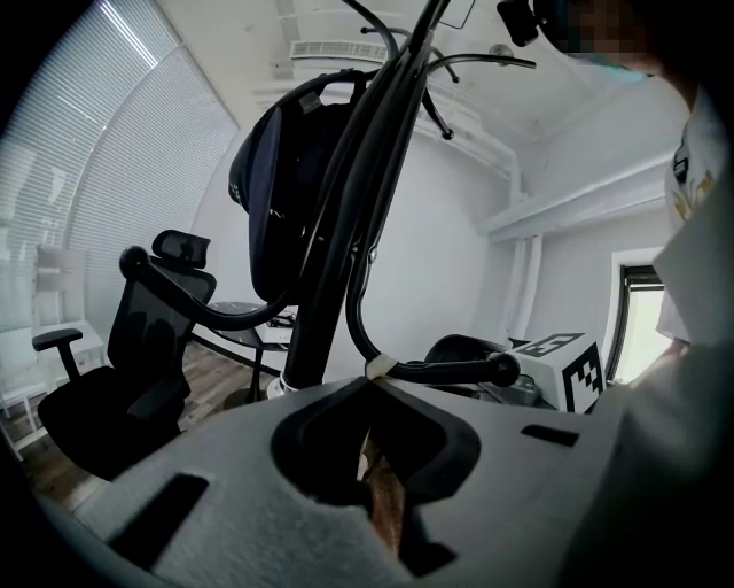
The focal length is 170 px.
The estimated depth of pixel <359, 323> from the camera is 12 centimeters.
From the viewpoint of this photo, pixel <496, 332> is 137 centimeters away.
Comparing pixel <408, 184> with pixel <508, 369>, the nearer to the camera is pixel <508, 369>.
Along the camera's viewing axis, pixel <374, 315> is 154 centimeters out.
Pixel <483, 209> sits 158 centimeters from the camera.
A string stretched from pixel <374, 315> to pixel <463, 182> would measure 172 centimeters.
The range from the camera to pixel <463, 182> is 156 centimeters.
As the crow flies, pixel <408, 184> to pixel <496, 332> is 165 centimeters.
